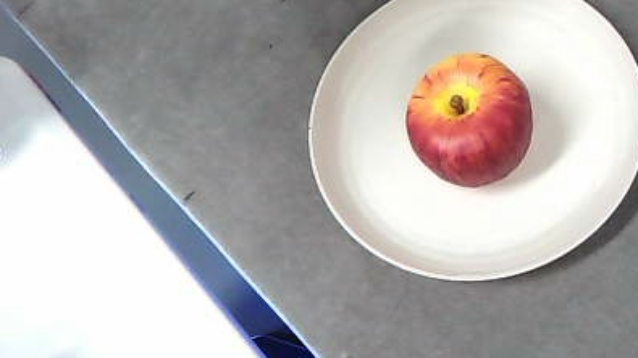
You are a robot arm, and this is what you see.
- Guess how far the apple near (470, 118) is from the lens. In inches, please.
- 15.5 in
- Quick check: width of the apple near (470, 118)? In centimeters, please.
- 7.2 cm
